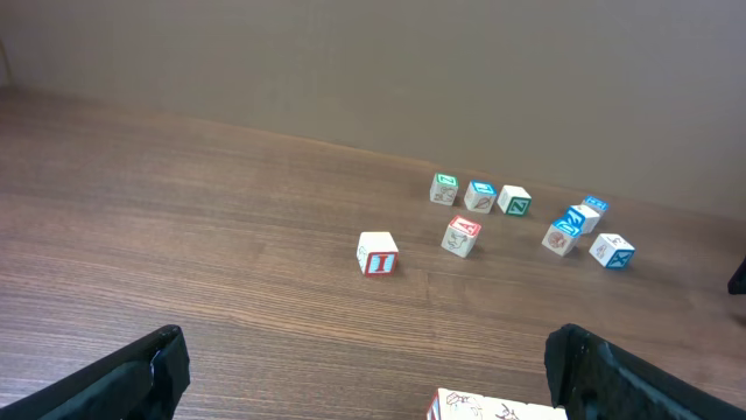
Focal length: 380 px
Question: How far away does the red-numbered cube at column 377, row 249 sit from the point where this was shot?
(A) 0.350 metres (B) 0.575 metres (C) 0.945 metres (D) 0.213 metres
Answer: A

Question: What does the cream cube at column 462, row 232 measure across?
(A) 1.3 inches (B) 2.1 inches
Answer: A

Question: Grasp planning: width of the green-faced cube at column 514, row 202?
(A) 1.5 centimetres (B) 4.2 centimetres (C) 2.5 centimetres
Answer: B

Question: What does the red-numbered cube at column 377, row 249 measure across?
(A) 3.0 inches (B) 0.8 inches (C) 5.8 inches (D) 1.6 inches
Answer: D

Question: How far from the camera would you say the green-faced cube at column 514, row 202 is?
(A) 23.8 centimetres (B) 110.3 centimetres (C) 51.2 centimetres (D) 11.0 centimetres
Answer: C

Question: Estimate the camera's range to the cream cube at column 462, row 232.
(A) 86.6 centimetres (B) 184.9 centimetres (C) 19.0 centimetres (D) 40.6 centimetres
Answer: D

